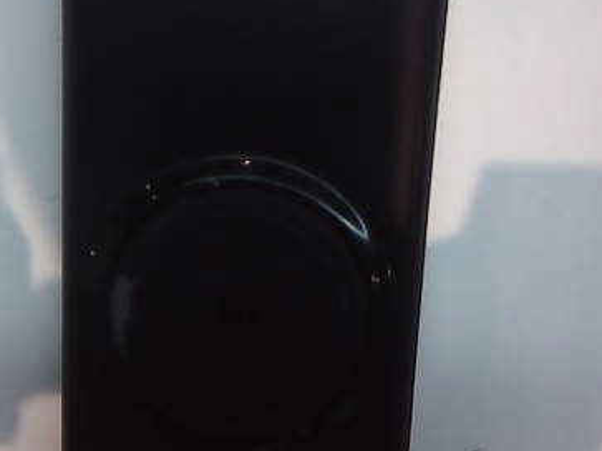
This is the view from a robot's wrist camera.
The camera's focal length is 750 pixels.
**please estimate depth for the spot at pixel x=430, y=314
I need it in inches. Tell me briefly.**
Somewhere near 6.7 in.

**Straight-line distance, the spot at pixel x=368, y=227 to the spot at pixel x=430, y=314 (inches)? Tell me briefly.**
Roughly 1.3 in in a straight line.

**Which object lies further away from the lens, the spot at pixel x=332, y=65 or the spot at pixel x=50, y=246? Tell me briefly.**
The spot at pixel x=50, y=246 is deeper.

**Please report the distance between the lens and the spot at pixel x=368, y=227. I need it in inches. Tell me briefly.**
Looks like 5.8 in.

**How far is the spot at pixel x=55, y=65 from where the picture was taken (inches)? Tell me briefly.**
Maybe 6.0 in.

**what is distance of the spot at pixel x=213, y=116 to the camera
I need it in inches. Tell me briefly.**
I'd say 5.6 in.

